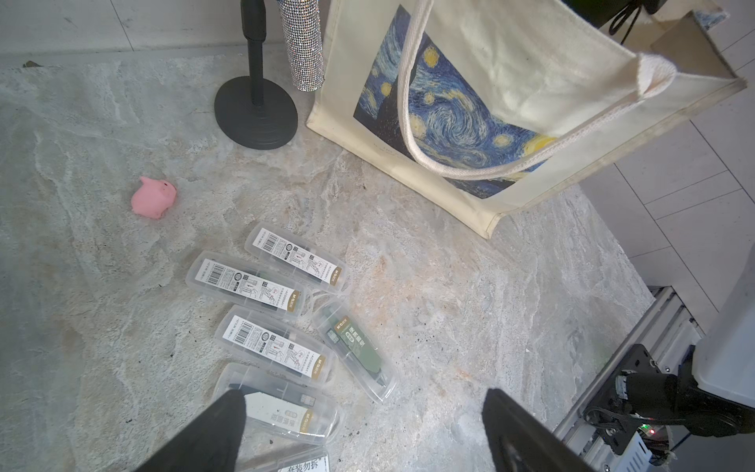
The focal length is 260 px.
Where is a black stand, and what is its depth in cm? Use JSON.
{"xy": [255, 109], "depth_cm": 37.1}
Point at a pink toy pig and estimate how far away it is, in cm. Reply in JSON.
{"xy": [153, 199], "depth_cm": 28.9}
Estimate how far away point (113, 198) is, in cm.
29.6
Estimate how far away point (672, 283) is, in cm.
56.6
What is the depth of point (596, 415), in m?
0.39
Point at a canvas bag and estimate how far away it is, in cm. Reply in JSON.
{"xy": [517, 74], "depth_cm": 21.5}
